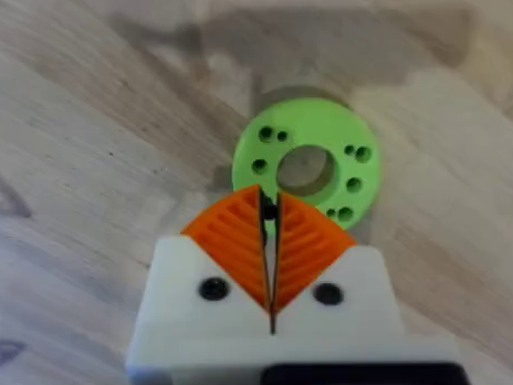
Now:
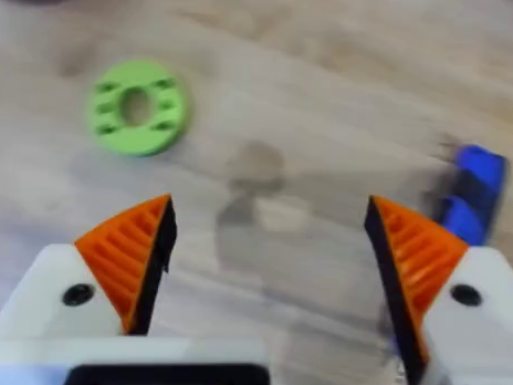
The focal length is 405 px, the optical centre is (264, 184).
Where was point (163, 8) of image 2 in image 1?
[387, 17]
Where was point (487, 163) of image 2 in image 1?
out of view
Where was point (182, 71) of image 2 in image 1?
[381, 128]
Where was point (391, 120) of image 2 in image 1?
out of view
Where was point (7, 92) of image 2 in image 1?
[99, 81]
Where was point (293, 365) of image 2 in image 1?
out of view
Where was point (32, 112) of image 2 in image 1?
[135, 125]
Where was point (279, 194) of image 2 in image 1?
[441, 320]
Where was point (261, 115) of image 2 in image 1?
[462, 220]
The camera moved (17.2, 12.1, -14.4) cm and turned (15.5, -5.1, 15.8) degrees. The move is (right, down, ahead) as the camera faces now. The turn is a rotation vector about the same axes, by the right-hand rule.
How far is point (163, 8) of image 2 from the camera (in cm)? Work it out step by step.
Same point in image 1: (387, 17)
Lens distortion: small
Corrected for the turn = (387, 17) rotated by (-15.5, 5.1, -15.8) degrees = (382, 101)
Shift in x = 382 - 163 = 219 px
Pixels from centre = 382 - 264 = 118 px
Depth = (focal length * move right - pixels from centre * move ahead) / shift = (405 * 17.2 - 118 * (-14.4)) / 219 = (6966 - (-1699.2)) / 219 = 8665.2 / 219 = 39.6 cm
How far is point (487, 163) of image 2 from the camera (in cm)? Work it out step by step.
Same point in image 1: out of view, so can't triangulate
Depth: about 36.0 cm
